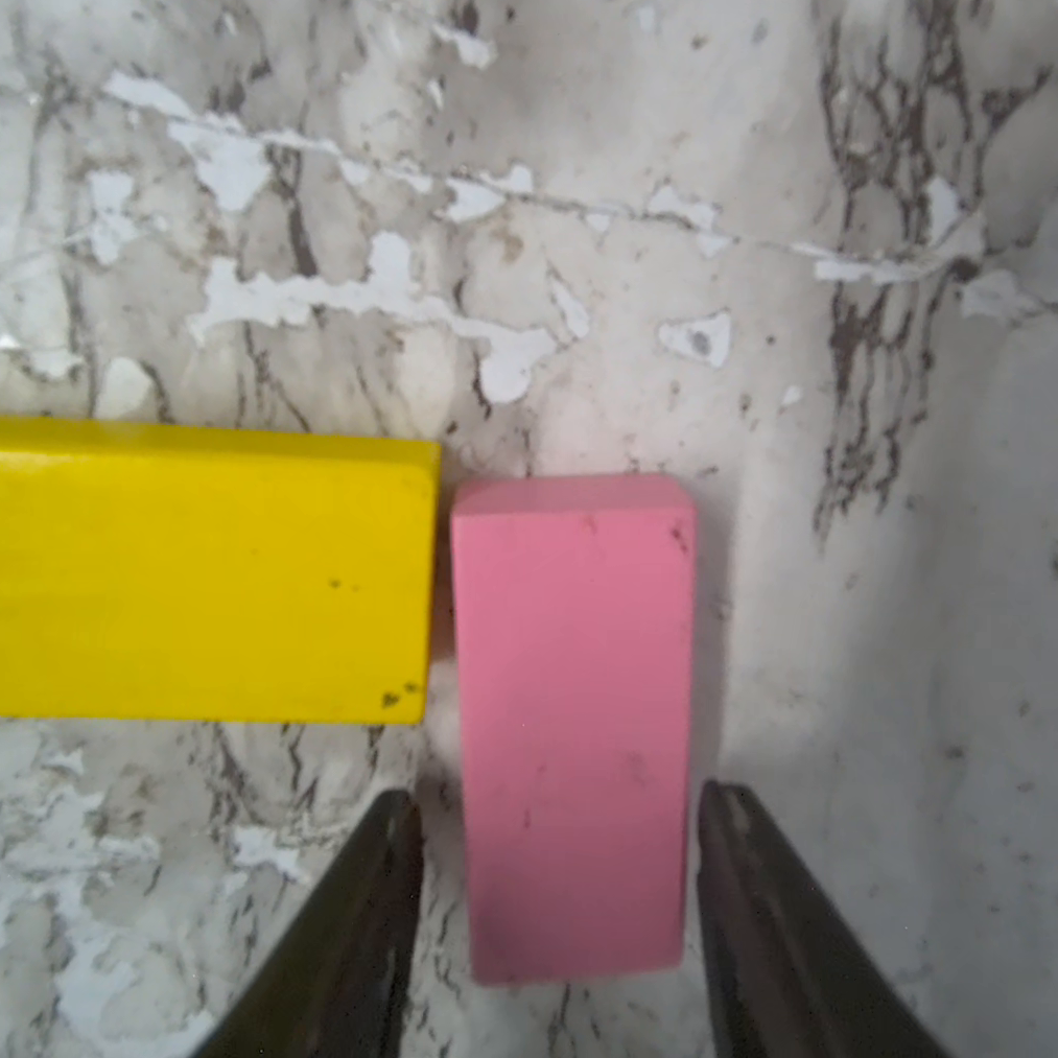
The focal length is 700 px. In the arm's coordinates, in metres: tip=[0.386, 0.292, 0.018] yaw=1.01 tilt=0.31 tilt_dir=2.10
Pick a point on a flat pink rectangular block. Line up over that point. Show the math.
Flat pink rectangular block: at (574, 682)
Spot straight below the gripper: (548, 836)
Error right in the image: about 0.002 m
Error up in the image: about 0.025 m
Image right, in the arm's axes = (cos(yaw), sin(yaw)) = (cos(1.01), sin(1.01)) = (0.532, 0.847)
Image up, in the arm's axes = (-sin(yaw), cos(yaw)) = (-0.847, 0.532)
Move = error right * image right + error up * image up = 0.002 * (0.532, 0.847) + 0.025 * (-0.847, 0.532) = (-0.020, 0.015) m
New position = tip + move = (0.386, 0.292) + (-0.020, 0.015) = (0.366, 0.307) m
Length of the move = sqrt((-0.020)^2 + 0.015^2) = 0.025 m
Lined up before the move (within 0.02 m)? 0.025 >= 0.02, so no
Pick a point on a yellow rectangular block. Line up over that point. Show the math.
Yellow rectangular block: at (143, 563)
Spot straight below the gripper: (548, 836)
Error right in the image: about -0.045 m
Error up in the image: about 0.040 m
Image right, in the arm's axes = (cos(yaw), sin(yaw)) = (cos(1.01), sin(1.01)) = (0.532, 0.847)
Image up, in the arm's axes = (-sin(yaw), cos(yaw)) = (-0.847, 0.532)
Move = error right * image right + error up * image up = -0.045 * (0.532, 0.847) + 0.040 * (-0.847, 0.532) = (-0.058, -0.017) m
New position = tip + move = (0.386, 0.292) + (-0.058, -0.017) = (0.328, 0.275) m
Length of the move = sqrt((-0.058)^2 + (-0.017)^2) = 0.060 m
Lined up before the move (within 0.02 m)? 0.060 >= 0.02, so no
